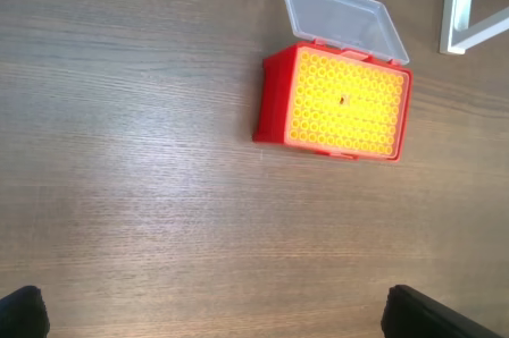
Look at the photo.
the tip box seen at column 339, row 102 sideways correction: Right 10cm
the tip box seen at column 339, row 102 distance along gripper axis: 26cm
